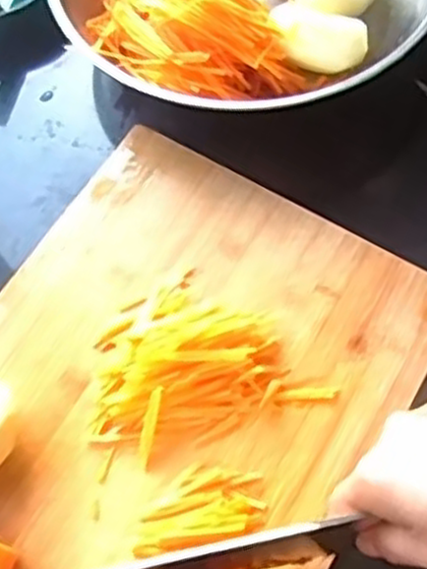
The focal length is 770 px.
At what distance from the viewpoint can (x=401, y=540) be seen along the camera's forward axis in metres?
0.352

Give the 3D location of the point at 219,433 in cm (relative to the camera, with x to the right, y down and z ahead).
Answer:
(0.5, 9.0, 48.2)

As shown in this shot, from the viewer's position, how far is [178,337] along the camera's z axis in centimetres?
47.8

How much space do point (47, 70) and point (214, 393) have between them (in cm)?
31.6

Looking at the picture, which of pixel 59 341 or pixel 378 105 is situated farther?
pixel 378 105

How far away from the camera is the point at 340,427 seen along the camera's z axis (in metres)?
0.477

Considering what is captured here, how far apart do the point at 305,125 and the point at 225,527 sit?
0.295 m

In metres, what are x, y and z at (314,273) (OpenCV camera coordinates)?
(0.068, -0.008, 0.516)

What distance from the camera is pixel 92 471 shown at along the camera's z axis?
0.484 meters

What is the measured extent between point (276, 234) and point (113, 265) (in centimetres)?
11.4

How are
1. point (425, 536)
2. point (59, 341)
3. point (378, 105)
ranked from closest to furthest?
point (425, 536), point (59, 341), point (378, 105)

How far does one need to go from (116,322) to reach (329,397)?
0.147 metres

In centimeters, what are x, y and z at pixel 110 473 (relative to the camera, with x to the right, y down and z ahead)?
(-6.0, 11.2, 48.2)

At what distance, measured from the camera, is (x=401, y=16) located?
603mm

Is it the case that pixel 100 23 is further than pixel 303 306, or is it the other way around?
pixel 100 23

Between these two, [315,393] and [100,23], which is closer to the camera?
[315,393]

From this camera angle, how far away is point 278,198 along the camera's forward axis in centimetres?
54.3

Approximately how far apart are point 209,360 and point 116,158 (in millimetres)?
187

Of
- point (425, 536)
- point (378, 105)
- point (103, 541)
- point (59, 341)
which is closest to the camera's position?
point (425, 536)

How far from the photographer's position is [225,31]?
547 mm

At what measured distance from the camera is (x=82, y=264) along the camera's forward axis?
0.539m

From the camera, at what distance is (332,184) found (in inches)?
22.27

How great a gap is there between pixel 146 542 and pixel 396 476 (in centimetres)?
17.4
